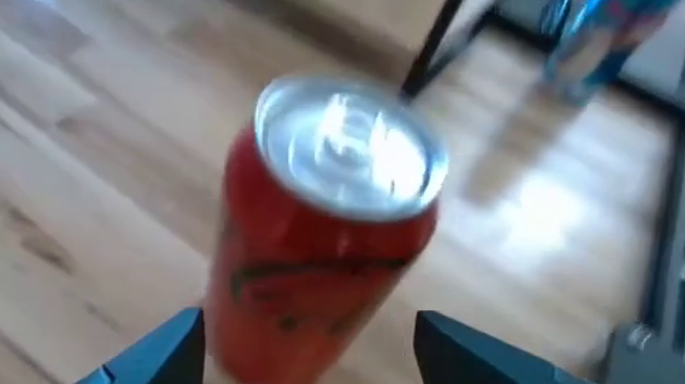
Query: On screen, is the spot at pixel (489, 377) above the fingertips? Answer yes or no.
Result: No.
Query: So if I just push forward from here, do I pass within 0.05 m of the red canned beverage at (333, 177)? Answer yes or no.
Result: Yes.
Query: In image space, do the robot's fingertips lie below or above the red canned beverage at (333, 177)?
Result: Below.
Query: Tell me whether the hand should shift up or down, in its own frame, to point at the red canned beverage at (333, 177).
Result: Up.
